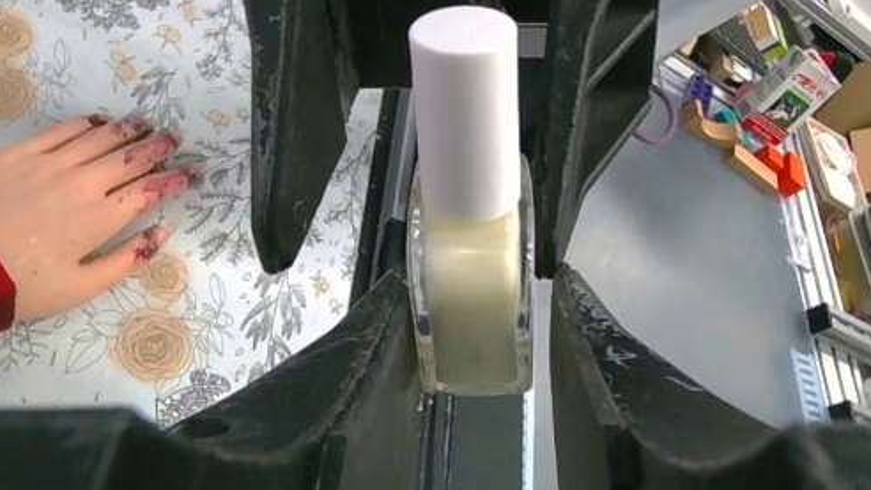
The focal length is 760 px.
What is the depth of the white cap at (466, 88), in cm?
11.6
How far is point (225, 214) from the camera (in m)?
0.473
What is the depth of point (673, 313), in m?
0.692
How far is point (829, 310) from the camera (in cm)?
82.1
